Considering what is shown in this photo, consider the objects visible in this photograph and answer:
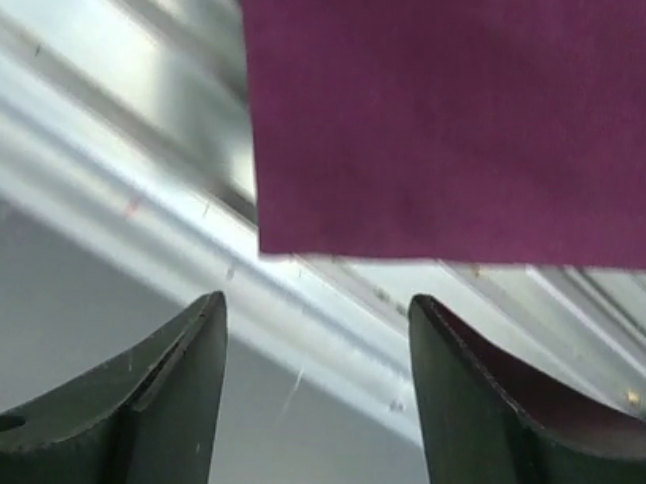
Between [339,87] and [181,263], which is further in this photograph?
[181,263]

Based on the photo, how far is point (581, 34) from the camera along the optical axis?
0.130m

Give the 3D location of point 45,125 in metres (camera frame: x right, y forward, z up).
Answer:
(-0.071, 0.157, 0.030)

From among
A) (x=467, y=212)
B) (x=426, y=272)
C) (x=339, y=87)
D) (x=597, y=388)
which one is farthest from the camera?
(x=597, y=388)

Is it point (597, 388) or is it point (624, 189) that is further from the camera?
point (597, 388)

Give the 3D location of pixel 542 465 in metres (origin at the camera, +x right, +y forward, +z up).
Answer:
(0.021, 0.061, -0.022)

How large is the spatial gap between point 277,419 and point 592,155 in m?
0.156

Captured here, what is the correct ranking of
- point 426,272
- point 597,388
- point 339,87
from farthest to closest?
point 597,388 → point 426,272 → point 339,87

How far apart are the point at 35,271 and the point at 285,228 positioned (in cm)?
8.5

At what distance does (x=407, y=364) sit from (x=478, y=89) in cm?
10.8

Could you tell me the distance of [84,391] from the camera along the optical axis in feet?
0.288

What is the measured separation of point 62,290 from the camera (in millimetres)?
201

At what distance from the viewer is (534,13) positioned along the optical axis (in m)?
0.128

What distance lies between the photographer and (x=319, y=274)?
189 millimetres

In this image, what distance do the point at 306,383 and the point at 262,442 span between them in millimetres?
49

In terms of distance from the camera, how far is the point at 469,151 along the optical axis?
152 mm

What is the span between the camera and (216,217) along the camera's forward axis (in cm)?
17.6

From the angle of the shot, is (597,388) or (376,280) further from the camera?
(597,388)

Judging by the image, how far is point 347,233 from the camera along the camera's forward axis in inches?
6.80

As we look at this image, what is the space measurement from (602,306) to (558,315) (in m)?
0.013

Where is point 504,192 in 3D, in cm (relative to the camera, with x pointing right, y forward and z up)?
(4.7, 16.0, 1.3)

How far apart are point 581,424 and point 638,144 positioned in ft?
0.318

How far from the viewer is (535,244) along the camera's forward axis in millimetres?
171
